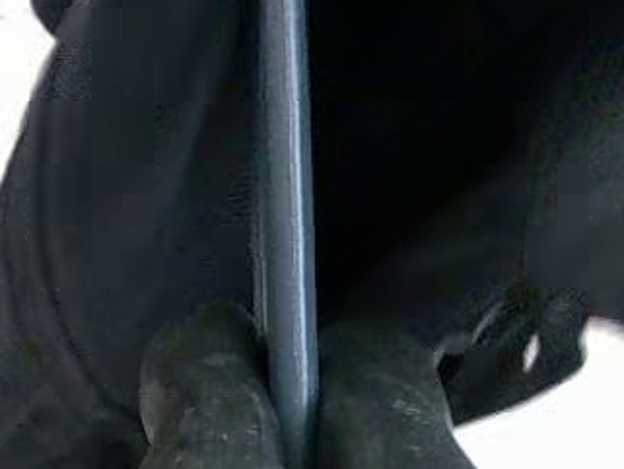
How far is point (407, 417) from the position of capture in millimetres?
70

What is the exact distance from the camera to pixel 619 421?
106.9cm

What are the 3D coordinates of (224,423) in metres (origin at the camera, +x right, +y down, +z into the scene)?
(-0.008, 0.017, 0.068)

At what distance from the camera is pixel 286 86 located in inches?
3.71

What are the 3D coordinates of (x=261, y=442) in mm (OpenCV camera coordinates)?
(-4, 18, 66)

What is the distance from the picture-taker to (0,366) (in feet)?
0.595

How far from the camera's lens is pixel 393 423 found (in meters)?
0.069

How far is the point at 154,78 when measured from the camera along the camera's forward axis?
0.119 meters

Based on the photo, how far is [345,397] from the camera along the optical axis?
0.074 metres

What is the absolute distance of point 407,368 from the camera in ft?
0.254

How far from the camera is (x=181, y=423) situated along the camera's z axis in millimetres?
69

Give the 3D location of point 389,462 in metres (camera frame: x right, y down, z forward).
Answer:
(0.006, 0.019, 0.064)
